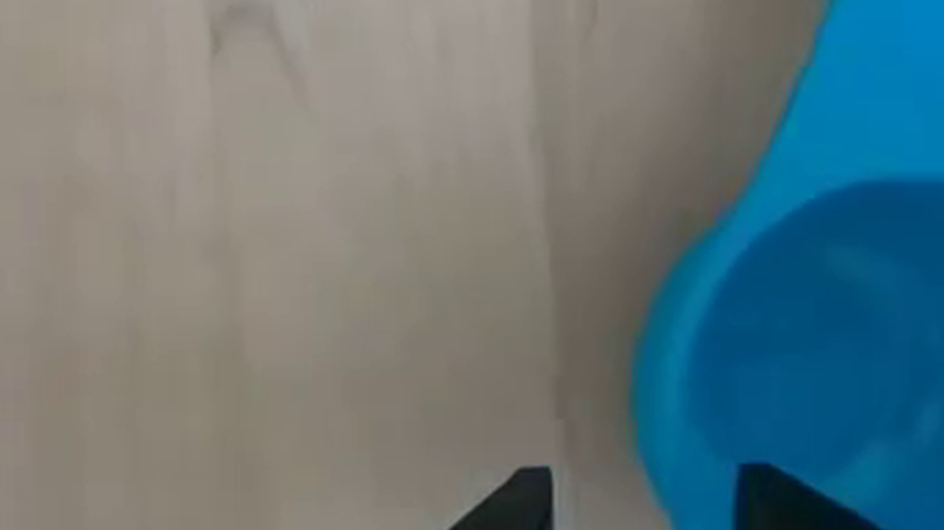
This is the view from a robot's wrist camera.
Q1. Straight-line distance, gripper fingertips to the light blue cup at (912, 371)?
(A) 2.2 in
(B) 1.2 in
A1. A

